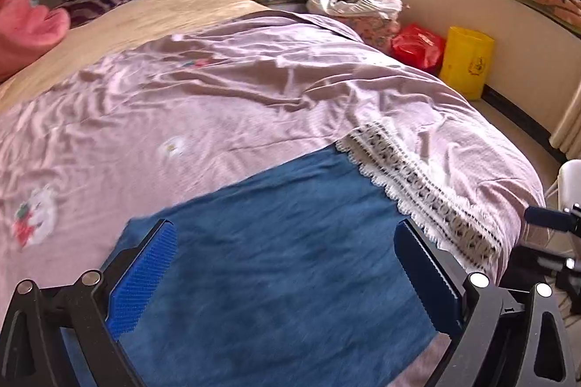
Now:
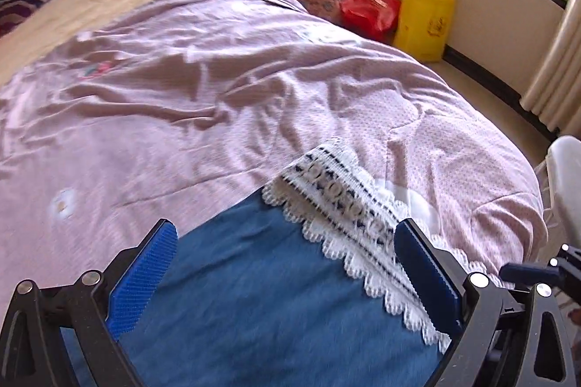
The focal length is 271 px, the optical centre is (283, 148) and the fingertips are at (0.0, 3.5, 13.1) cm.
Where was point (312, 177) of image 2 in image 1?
[368, 136]
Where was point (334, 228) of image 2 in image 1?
[379, 170]
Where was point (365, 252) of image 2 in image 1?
[399, 184]
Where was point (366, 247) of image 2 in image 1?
[400, 182]
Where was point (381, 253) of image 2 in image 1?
[409, 188]
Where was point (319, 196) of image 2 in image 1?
[371, 148]
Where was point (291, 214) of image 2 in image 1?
[353, 158]
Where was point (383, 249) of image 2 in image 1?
[410, 185]
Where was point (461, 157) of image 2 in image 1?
[471, 149]
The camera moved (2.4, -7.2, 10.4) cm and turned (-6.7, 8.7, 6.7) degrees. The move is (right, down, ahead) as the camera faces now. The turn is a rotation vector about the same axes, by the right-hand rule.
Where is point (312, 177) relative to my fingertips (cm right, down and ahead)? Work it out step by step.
Same point in image 1: (368, 136)
Lens distortion: small
Without the rotation = (368, 136) rotated by (6.7, -8.7, -6.7) degrees = (322, 98)
Parallax in y = 98 - 177 = -79 px
Pixels from centre = 98 - 148 = -50 px
Depth = (focal length · move down - pixels from centre · move ahead) / parallax = (271 · (-7.2) - (-50) · 10.4) / (-79) = (-1951.2 - (-520)) / (-79) = -1431.2 / (-79) = 18.1 cm
Right of the camera = (x - centre x) · depth / focal length = (312 - 283) · 18.1 / 271 = 1.9 cm
Down from the camera = (y - centre y) · depth / focal length = (177 - 148) · 18.1 / 271 = 1.9 cm
From the fingertips = (right, down, depth) - fingertips = (1.9, 1.9, 18.1) - (0.0, 3.5, 13.1) = (1.9, -1.6, 5.0) cm
Between the fingers? no
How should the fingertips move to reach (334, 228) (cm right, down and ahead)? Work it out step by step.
Same point in image 1: (379, 170)
Lens distortion: small
Without the rotation = (379, 170) rotated by (6.7, -8.7, -6.7) degrees = (335, 129)
Parallax in y = 129 - 228 = -99 px
Pixels from centre = 129 - 148 = -19 px
Depth = (focal length · move down - pixels from centre · move ahead) / parallax = (271 · (-7.2) - (-19) · 10.4) / (-99) = (-1951.2 - (-197.6)) / (-99) = -1753.6 / (-99) = 17.7 cm
Right of the camera ≈ 3.5 cm
Down from the camera ≈ 5.5 cm
From the fingertips = (right, down, depth) - fingertips = (3.5, 5.5, 17.7) - (0.0, 3.5, 13.1) = (3.5, 2.0, 4.6) cm
Between the fingers? no
